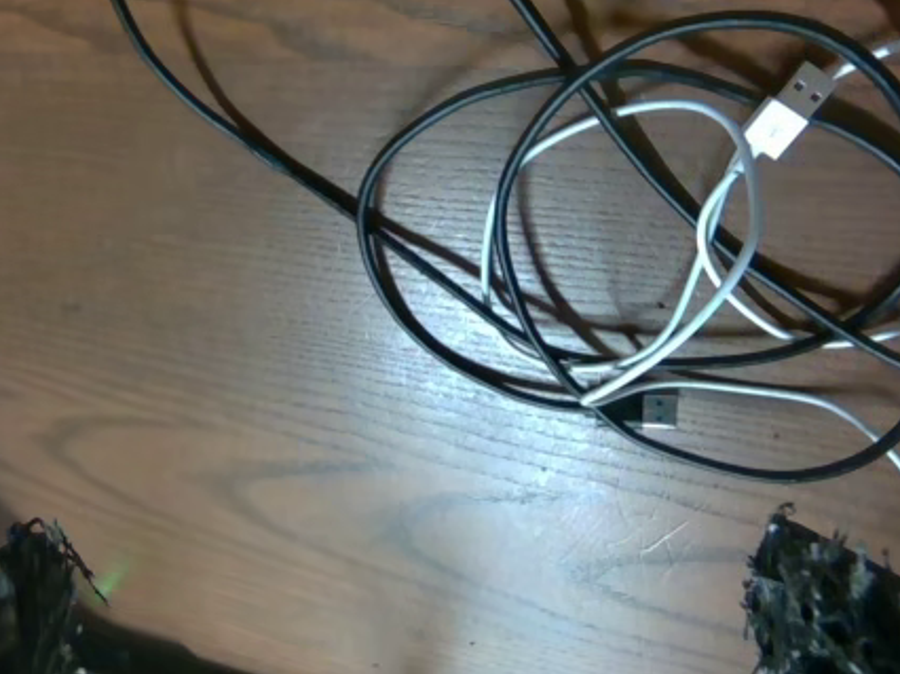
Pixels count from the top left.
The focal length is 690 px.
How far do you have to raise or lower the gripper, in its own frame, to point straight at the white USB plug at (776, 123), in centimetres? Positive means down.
-4.6
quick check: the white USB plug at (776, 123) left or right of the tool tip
right
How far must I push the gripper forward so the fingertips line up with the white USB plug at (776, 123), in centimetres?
13.8
